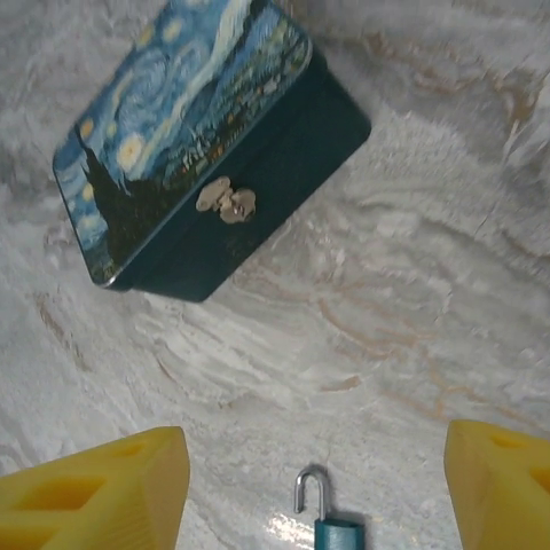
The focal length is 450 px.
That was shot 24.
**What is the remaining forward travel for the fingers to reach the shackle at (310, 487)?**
98 mm

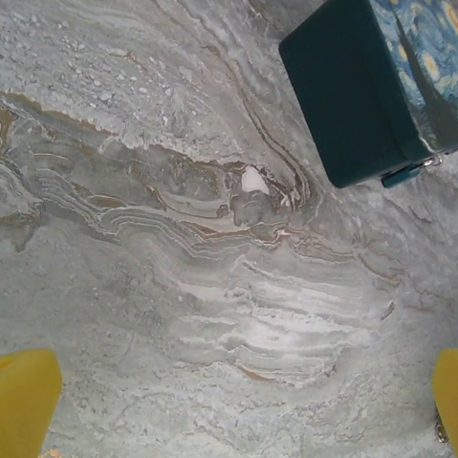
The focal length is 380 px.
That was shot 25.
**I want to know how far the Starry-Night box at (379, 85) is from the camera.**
235 mm

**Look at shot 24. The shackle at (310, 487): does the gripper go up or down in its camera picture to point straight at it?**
Down

